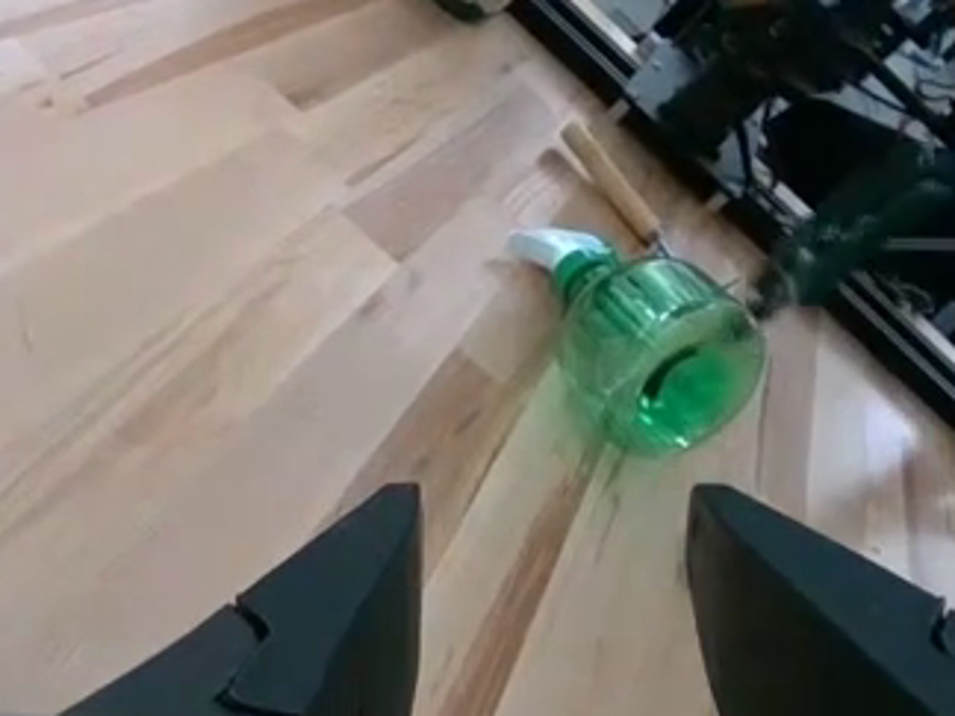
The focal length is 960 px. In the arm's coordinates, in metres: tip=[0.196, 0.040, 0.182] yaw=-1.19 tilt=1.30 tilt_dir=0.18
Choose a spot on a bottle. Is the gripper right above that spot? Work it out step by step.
Bottle: pixel (661, 340)
Going straight down, the gripper lands: below the image
Error right in the image ~ 0.157 m
Error up in the image ~ 0.263 m
Image right, in the arm's axes = (cos(yaw), sin(yaw)) = (cos(-1.19), sin(-1.19)) = (0.372, -0.928)
Image up, in the arm's axes = (-sin(yaw), cos(yaw)) = (0.928, 0.372)
Move = error right * image right + error up * image up = 0.157 * (0.372, -0.928) + 0.263 * (0.928, 0.372) = (0.302, -0.048) m
Target = tip + move = (0.196, 0.040) + (0.302, -0.048) = (0.498, -0.008) m
Length of the move = sqrt(0.302**2 + (-0.048)**2) = 0.306 m
Lined up (within 0.02 m)? 0.306 >= 0.02, so no
